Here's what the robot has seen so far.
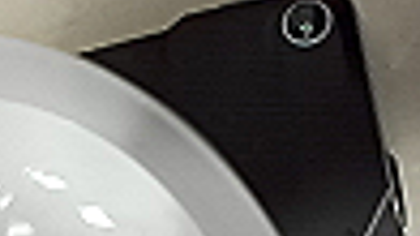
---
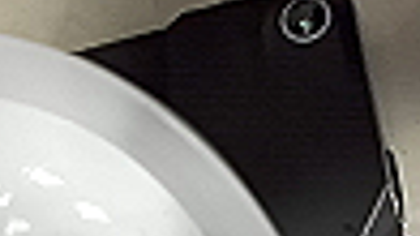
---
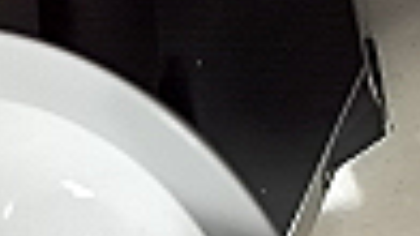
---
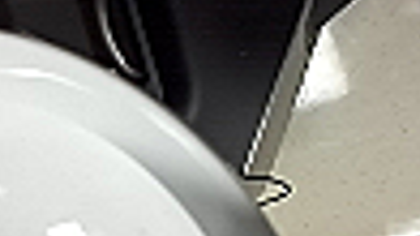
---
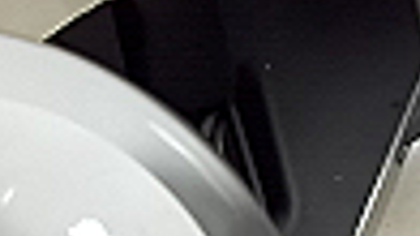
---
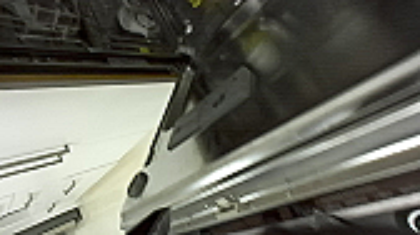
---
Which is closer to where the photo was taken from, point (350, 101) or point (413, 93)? point (413, 93)
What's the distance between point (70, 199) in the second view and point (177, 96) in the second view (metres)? about 0.30 metres
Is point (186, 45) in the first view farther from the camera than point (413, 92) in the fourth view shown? no
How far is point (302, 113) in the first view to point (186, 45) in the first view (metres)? about 0.17 metres
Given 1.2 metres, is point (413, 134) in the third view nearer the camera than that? yes
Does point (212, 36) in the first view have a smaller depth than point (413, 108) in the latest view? no
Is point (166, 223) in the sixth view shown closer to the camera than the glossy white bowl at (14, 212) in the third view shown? yes
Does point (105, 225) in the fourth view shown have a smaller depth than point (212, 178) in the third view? no
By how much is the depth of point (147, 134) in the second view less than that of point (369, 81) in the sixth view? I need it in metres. 0.06 metres
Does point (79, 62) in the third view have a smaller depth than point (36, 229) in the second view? yes
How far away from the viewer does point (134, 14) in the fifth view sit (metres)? about 0.69 metres
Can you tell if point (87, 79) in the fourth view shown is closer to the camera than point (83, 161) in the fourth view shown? yes
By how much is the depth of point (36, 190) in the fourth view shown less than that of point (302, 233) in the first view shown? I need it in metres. 0.25 metres
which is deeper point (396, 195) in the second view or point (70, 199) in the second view point (396, 195) in the second view
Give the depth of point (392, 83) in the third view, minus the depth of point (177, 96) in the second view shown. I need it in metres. 0.21 metres
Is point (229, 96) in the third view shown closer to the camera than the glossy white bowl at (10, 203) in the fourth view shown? no
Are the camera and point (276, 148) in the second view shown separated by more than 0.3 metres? yes
